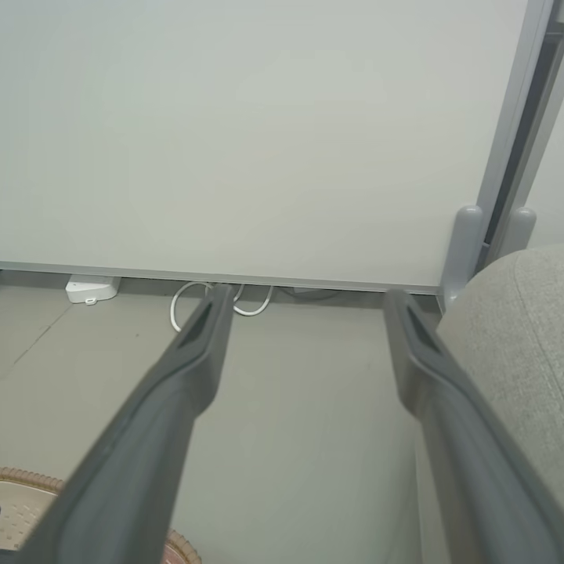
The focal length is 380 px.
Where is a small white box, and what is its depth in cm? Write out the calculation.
Location: (90, 288)
Opposite edges: (66, 288), (117, 291)
Size in pixels = sqrt((117 - 66)^2 + (291 - 288)^2) = 51 px
Actual size: about 10.0 cm
Distance from the camera = focal length * actual size / size in pixels = 380 * 10.0 / 51 = 74.5 cm
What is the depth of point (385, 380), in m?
0.619
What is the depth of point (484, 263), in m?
0.647
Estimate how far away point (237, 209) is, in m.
0.630
